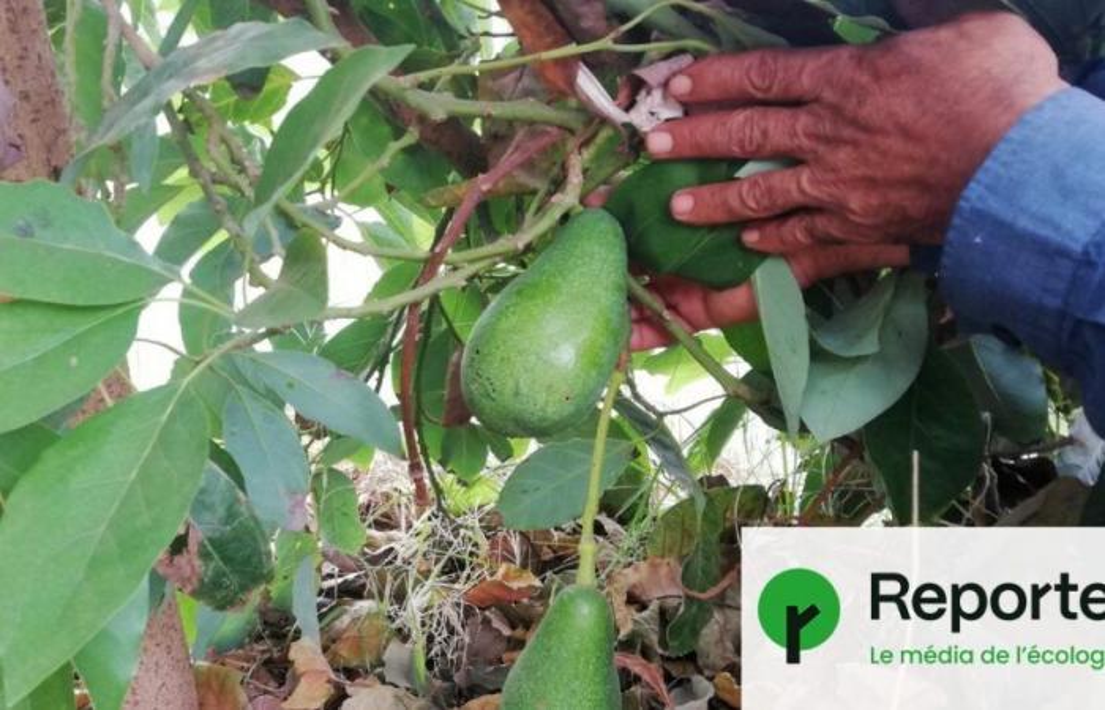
distance camera point (831, 371)
No need to be exact. 95 centimetres
Please compute the straight-line distance between the green avocado at (551, 333) and the green leaf at (207, 70). No need to be exact. 20 centimetres
camera to the green leaf at (207, 70) distance pls
No need to be exact. 79 centimetres
Calculate the distance from point (992, 147) to point (1078, 343). No need to be exact. 10 centimetres
i need the depth for the green avocado at (551, 333)
No need to be exact. 87 centimetres
Tell me the distance from the viewpoint to point (970, 128). No need to be exact. 91 centimetres
how far away is point (1078, 343) from the camera in this shot
No need to be exact. 91 centimetres
